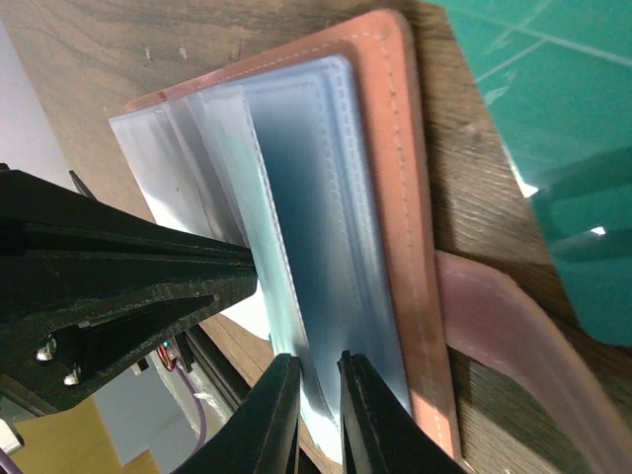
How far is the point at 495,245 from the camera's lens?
63mm

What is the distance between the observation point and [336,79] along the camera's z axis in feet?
0.214

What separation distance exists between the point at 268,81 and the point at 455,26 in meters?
0.039

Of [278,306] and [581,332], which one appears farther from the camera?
[278,306]

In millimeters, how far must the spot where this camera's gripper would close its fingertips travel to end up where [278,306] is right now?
28

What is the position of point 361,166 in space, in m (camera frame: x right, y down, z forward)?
(0.009, -0.013, 0.070)

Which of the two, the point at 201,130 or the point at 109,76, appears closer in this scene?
the point at 201,130

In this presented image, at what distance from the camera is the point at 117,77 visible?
18.6 cm

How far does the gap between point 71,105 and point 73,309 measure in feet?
0.962

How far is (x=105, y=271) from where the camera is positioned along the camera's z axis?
104mm

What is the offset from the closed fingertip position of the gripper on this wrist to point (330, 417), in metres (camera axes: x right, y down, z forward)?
(0.003, 0.020, 0.020)

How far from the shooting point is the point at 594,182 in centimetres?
4.7

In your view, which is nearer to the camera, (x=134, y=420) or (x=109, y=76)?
(x=109, y=76)

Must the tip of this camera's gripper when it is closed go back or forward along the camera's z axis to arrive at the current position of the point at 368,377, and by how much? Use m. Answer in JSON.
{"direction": "back", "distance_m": 0.018}

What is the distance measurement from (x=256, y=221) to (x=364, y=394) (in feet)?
0.182

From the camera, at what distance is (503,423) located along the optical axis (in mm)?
79

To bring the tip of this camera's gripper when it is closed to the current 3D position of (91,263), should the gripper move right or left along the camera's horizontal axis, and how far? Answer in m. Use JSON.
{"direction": "left", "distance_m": 0.062}

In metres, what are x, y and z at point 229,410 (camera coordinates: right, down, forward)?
(-0.075, 0.155, 0.342)

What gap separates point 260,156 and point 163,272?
4.9 cm

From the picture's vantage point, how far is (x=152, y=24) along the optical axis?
0.423ft

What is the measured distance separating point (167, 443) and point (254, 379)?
4.026 meters

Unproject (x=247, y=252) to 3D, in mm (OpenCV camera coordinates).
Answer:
(-22, 5, 130)

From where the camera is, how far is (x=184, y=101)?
0.118 m

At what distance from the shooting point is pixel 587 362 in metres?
0.059

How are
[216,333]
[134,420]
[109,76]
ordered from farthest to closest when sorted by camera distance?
[134,420] > [216,333] > [109,76]

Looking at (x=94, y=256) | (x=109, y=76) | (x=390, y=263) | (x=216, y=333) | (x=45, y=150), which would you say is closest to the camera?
(x=390, y=263)

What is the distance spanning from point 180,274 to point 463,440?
8.8 cm
